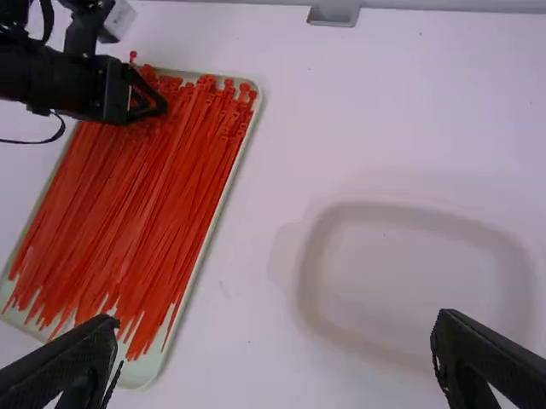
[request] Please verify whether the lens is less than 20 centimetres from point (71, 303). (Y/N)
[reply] N.
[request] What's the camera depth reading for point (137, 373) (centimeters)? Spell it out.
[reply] Thirty-five centimetres.
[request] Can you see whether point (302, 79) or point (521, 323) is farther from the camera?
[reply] Point (302, 79).
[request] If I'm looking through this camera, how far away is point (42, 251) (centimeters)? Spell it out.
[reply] Forty-two centimetres.
